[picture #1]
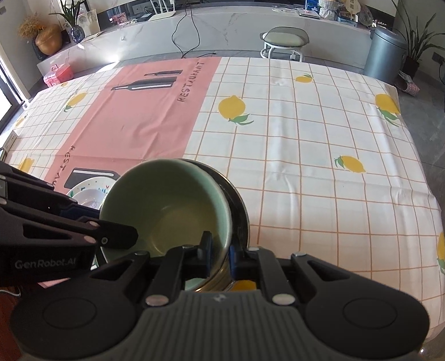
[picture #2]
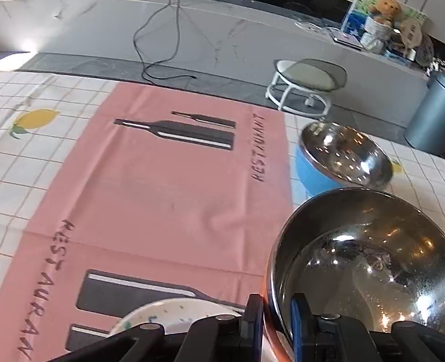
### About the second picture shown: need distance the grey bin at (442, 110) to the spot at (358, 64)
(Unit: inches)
About 17.2 inches apart.

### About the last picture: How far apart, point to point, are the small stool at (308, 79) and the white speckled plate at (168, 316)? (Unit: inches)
About 45.7 inches, straight-line.

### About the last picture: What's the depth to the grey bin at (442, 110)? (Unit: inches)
That's 51.3 inches.

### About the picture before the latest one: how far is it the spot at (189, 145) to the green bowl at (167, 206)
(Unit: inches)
Best guess: 6.8 inches.

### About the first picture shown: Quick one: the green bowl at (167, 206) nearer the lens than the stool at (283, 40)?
Yes.

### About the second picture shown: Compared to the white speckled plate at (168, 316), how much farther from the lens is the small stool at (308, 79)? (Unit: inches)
Around 38.8 inches deeper.

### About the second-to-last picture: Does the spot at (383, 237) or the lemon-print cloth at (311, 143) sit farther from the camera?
The lemon-print cloth at (311, 143) is farther.

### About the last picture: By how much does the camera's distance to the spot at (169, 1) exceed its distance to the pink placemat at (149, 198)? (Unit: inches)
40.1 inches.

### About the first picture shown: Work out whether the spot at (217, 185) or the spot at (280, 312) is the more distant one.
I'd go with the spot at (217, 185).

